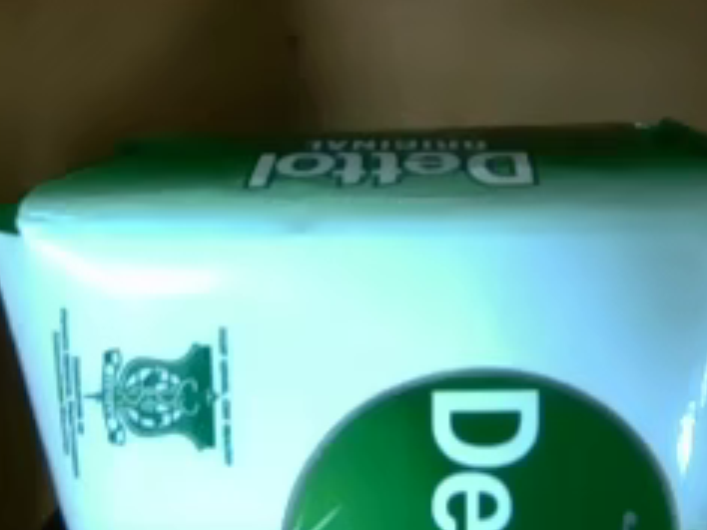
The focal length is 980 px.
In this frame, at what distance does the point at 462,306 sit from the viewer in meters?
0.07

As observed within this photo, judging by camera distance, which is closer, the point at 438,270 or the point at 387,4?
the point at 438,270

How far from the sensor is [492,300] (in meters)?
0.07

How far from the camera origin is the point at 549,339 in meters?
0.07

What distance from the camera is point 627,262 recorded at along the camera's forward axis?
0.209ft

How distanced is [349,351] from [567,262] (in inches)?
0.63

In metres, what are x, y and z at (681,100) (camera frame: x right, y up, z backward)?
(0.068, 0.034, -0.194)

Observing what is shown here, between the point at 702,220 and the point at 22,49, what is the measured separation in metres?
0.14

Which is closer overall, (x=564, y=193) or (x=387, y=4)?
(x=564, y=193)

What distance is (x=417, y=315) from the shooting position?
6.6cm

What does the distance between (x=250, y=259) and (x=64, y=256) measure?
12mm

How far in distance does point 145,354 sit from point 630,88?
0.491 ft

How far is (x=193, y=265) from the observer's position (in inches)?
2.61

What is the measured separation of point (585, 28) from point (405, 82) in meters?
0.04

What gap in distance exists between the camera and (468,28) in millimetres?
190

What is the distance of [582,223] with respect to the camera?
0.208 ft

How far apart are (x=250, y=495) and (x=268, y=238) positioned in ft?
0.06

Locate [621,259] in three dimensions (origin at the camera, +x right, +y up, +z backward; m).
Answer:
(0.018, 0.000, -0.064)

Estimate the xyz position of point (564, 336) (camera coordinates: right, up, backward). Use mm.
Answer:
(14, -5, -65)

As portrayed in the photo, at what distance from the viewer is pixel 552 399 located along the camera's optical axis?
67 mm

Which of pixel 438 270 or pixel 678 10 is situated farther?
pixel 678 10
